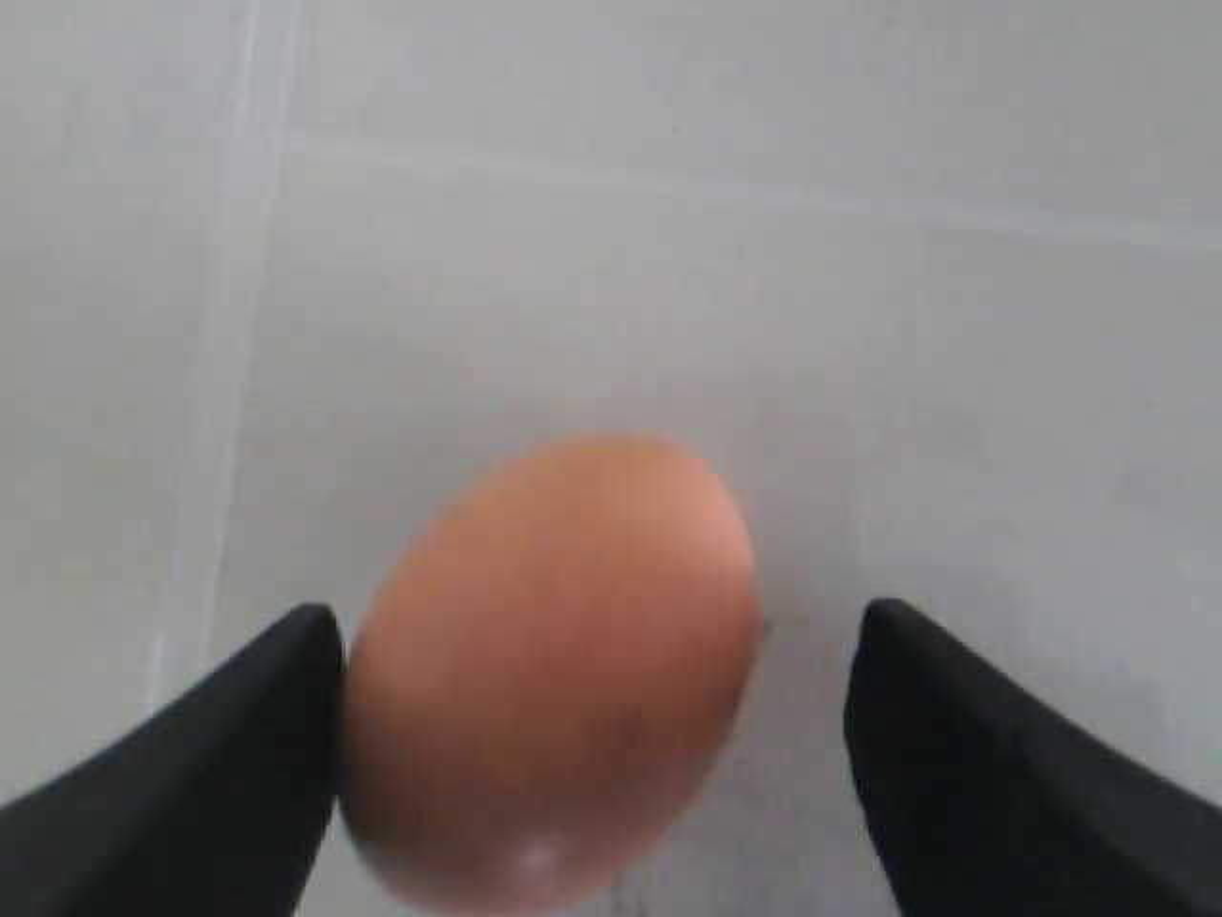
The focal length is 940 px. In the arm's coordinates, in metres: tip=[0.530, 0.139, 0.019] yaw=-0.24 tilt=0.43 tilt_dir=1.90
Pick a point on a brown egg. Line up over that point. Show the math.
Brown egg: pixel (554, 650)
Spot straight below the gripper: (604, 670)
Error right in the picture ≈ 0.000 m
Error up in the picture ≈ 0.007 m
Picture right, in the arm's axes = (cos(yaw), sin(yaw)) = (cos(-0.24), sin(-0.24)) = (0.971, -0.238)
Picture up, in the arm's axes = (-sin(yaw), cos(yaw)) = (0.238, 0.971)
Move = error right · picture right + error up · picture up = 0.000 · (0.971, -0.238) + 0.007 · (0.238, 0.971) = (0.002, 0.007) m
New position = tip + move = (0.530, 0.139) + (0.002, 0.007) = (0.532, 0.146) m
Length of the move = √(0.002² + 0.007²) = 0.007 m
Lined up before moving (within 0.02 m)? 0.007 < 0.02, so yes
